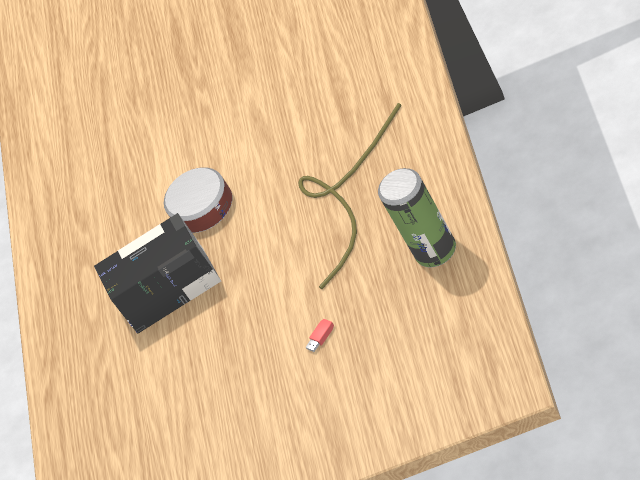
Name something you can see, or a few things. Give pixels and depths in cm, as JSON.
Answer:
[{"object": "can", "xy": [199, 198], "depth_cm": 263.6}]

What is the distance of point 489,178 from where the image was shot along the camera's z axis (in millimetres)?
3359

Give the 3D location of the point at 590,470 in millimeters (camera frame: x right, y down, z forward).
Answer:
(387, 330, 2960)

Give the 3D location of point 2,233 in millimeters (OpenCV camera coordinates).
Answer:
(-571, -12, 3717)

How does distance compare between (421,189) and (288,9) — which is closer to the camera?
(421,189)

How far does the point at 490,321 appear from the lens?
238.9 centimetres

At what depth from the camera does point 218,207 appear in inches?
103.53

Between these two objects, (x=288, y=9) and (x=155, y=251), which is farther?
(x=288, y=9)

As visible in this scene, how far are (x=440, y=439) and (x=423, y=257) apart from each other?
244 millimetres

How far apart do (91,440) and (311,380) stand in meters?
0.288

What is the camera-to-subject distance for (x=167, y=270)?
99.84 inches

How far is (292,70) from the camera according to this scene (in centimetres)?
276.3

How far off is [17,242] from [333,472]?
64.9 centimetres

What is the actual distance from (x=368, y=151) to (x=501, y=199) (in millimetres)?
746

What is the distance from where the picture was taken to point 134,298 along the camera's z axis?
100.14 inches

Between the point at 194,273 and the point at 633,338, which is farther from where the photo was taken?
the point at 633,338

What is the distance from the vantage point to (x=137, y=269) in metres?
2.543

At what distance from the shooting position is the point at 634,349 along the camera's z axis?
3.055 meters
